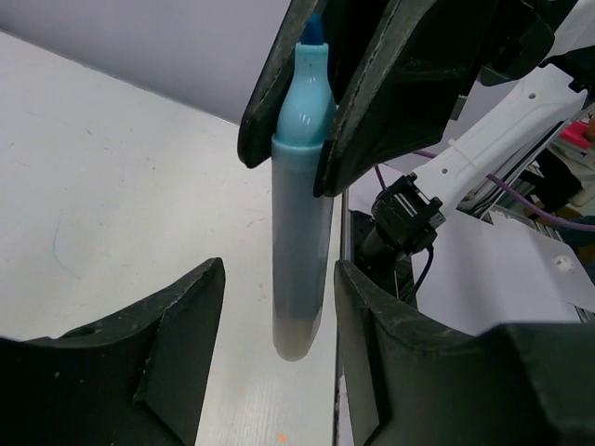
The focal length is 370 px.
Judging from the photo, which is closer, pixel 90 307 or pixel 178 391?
pixel 178 391

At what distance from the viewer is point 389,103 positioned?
0.10m

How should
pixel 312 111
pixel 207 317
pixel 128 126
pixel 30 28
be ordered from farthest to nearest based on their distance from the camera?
1. pixel 30 28
2. pixel 128 126
3. pixel 207 317
4. pixel 312 111

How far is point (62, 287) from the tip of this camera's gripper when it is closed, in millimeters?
316

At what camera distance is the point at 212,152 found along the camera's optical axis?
0.60m

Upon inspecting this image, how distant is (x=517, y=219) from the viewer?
2.842 feet

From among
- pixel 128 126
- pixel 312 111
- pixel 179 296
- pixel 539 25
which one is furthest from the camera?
pixel 128 126

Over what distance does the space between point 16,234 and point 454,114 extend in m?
0.44

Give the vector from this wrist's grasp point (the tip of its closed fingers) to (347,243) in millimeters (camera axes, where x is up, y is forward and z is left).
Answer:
(-10, 415, -93)

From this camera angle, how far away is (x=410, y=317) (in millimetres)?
87

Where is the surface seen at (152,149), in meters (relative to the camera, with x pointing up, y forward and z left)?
(0.118, 0.555, 0.210)

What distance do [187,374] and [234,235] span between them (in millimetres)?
404

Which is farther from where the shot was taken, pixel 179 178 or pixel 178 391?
pixel 179 178

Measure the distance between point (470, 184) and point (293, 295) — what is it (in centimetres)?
39.7

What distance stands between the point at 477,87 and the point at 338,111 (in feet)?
2.27

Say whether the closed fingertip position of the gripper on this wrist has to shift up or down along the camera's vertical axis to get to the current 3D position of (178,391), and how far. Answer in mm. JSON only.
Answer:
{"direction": "down", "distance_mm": 25}

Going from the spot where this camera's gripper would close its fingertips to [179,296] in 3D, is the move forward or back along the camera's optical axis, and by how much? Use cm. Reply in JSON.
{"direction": "back", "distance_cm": 4.9}

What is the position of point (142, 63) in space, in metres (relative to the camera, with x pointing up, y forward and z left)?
(0.304, 0.676, 0.276)

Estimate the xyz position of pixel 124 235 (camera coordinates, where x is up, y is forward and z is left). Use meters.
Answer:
(-0.011, 0.434, 0.199)

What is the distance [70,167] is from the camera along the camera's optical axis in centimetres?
47.1

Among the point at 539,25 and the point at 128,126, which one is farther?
the point at 128,126

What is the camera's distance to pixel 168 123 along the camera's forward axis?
612 millimetres

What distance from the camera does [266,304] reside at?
1.461 feet

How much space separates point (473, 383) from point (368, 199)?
0.65m

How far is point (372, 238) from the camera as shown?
525 mm

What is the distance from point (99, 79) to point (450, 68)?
66.4 centimetres

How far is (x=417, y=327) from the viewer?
7.8 centimetres
